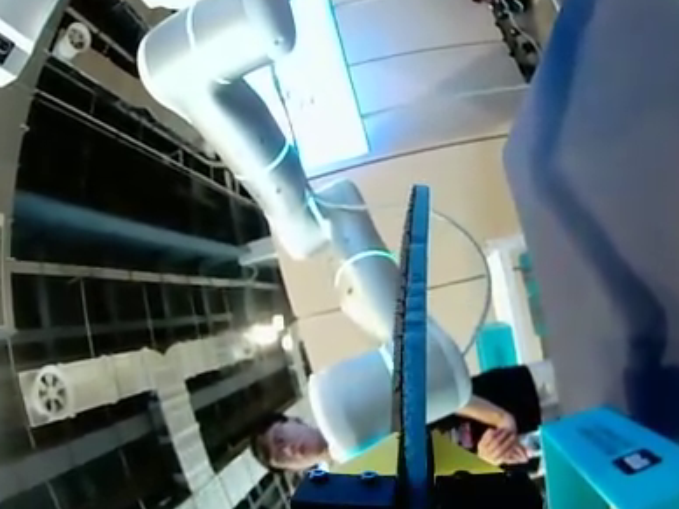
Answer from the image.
Is it more than 11 in from the camera to the spot at [616, 420]? Answer yes or no. Yes
What is the distance between the camera and the spot at [256, 485]? Approximately 210.6 in.
distance camera the spot at [377, 109] The camera is 89.0 in from the spot at [377, 109].
Tell me how much more distant the spot at [118, 341] is than the spot at [534, 104]. Looks like 130.8 in.
Report the depth value at the spot at [566, 167]. 21.6 in from the camera.
Camera distance of the spot at [573, 403]? Roughly 27.0 in.
Please give distance of the spot at [377, 109] from the spot at [566, 167]. Best guess: 74.4 in.
